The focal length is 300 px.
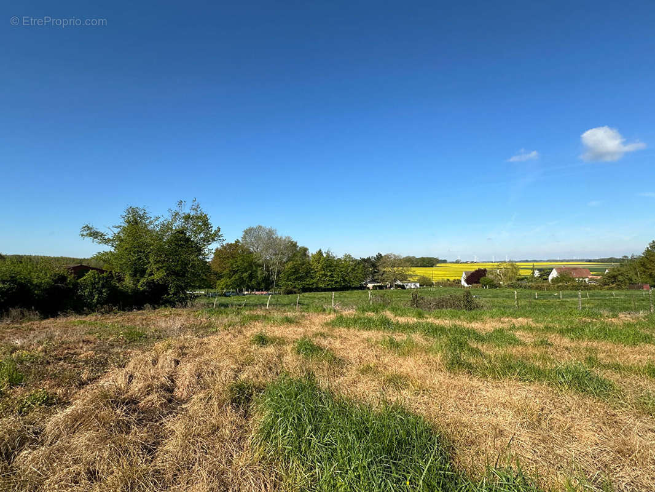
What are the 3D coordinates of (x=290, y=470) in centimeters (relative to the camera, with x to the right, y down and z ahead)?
(-38, 232, 305)

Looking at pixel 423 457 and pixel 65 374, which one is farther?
pixel 65 374

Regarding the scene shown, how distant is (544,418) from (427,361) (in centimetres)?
274

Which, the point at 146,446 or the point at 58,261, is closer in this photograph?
the point at 146,446

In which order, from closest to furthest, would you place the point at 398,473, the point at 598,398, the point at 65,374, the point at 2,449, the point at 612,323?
the point at 398,473, the point at 2,449, the point at 598,398, the point at 65,374, the point at 612,323

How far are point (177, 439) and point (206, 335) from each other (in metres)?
6.86

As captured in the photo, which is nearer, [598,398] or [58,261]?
[598,398]

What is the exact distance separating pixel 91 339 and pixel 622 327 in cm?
1786

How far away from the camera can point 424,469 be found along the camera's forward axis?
264 cm

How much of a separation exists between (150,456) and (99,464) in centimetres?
48

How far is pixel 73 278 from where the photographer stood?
55.2ft

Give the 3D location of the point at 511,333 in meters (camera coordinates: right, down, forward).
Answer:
(6.31, 3.00, 10.13)

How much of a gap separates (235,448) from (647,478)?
4.37 metres

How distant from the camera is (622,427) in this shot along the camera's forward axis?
3916 millimetres

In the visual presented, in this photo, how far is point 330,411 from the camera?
3738 mm

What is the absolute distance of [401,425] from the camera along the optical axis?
3410mm

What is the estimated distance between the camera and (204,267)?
74.2ft

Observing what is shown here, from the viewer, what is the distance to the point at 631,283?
162 feet

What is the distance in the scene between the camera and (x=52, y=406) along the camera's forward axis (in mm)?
4512

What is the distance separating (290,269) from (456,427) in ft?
172

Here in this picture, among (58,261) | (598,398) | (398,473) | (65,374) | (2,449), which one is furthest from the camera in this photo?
(58,261)

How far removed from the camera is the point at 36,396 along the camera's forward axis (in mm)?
4621

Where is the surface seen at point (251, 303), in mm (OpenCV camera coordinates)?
(-6796, 5145, 26469)
